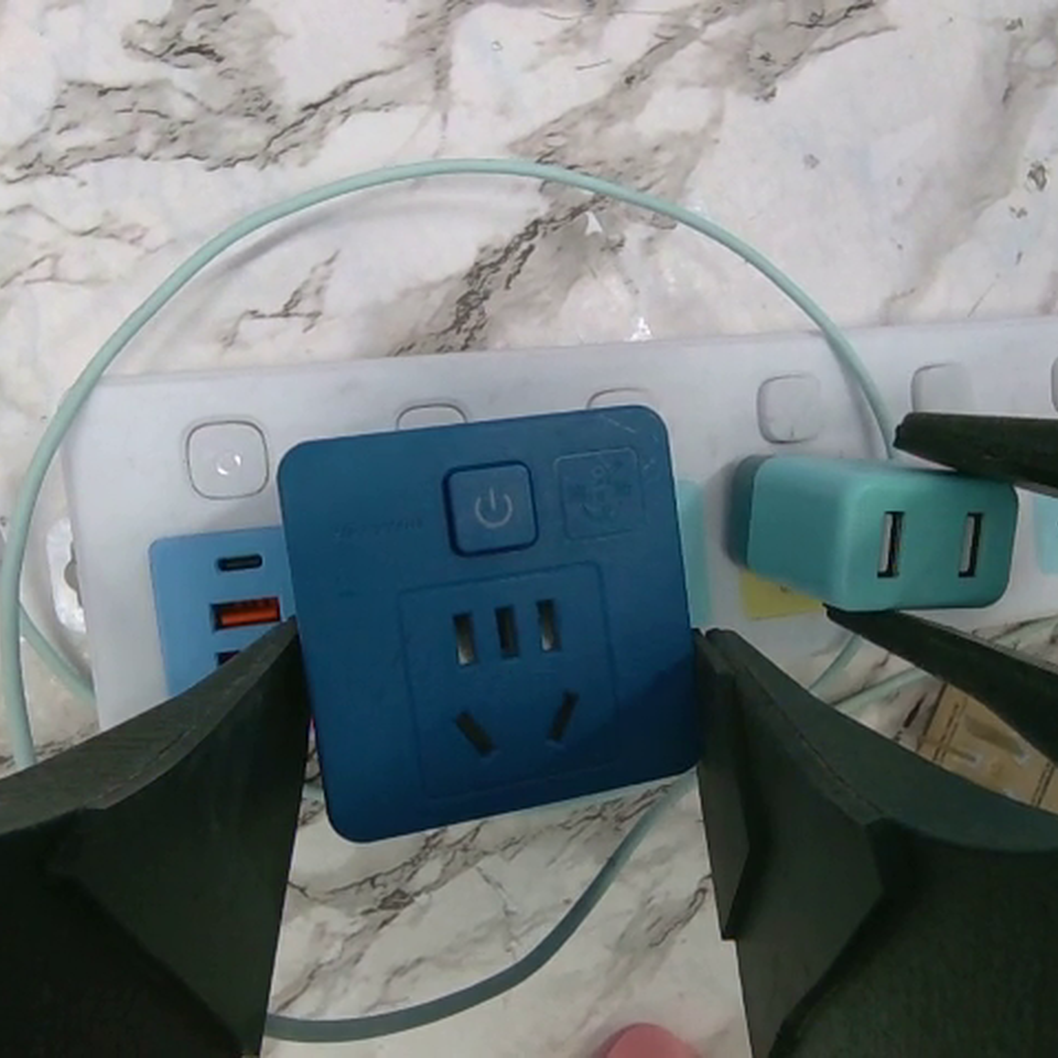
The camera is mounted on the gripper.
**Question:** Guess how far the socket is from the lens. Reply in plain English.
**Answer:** That's 0.186m.

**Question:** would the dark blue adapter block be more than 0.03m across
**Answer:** yep

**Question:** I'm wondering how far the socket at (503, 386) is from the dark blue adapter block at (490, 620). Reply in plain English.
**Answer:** Best guess: 0.074m.

